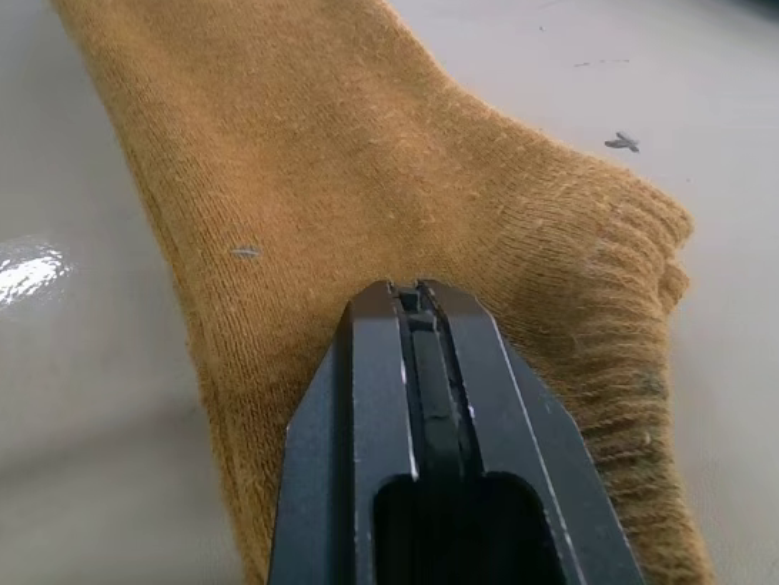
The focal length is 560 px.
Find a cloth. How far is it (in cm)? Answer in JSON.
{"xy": [313, 163], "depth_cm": 11.7}
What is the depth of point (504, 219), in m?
0.105
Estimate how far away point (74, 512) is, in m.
0.085
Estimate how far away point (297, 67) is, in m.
0.134
